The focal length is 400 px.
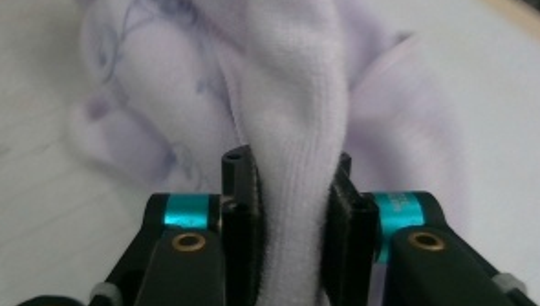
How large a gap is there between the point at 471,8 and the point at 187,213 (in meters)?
0.312

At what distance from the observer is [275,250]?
8.8 cm

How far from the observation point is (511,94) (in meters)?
0.262

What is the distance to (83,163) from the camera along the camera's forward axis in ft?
0.600

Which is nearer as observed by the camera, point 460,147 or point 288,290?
point 288,290

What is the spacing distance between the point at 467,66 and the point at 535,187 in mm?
91

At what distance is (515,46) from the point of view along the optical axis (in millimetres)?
294

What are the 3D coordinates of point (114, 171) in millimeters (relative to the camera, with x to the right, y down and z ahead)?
(-74, 9, 183)

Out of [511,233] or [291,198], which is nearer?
[291,198]

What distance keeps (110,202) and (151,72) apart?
6.1 cm

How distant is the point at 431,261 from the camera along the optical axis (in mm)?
66

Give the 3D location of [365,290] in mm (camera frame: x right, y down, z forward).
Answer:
(19, 27, 79)

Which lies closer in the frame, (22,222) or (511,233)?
(22,222)

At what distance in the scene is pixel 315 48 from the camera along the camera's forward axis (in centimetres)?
9.7

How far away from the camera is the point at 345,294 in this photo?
0.079 meters

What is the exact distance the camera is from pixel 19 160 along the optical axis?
178 millimetres

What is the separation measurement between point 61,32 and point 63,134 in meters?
0.079

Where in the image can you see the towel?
(257,37)
